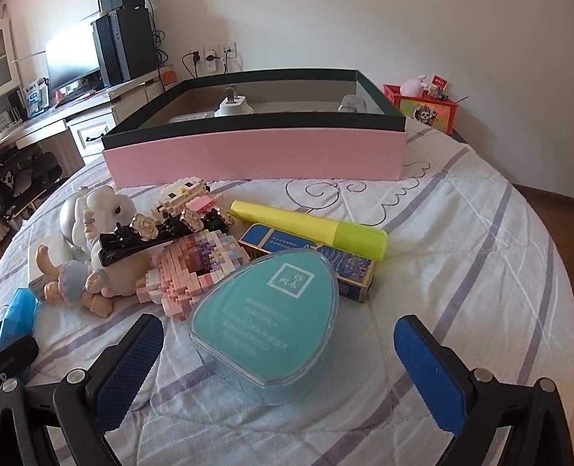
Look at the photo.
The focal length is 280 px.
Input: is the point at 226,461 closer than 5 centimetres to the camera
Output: nope
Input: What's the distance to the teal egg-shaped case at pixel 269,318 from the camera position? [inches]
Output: about 4.2 inches
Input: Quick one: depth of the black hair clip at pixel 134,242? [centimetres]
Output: about 12.7 centimetres
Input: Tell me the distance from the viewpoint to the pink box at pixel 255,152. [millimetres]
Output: about 221 millimetres
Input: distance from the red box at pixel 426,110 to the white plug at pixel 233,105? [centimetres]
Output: about 115.8 centimetres
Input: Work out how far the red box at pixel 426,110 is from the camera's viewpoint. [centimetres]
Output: about 105.3 centimetres
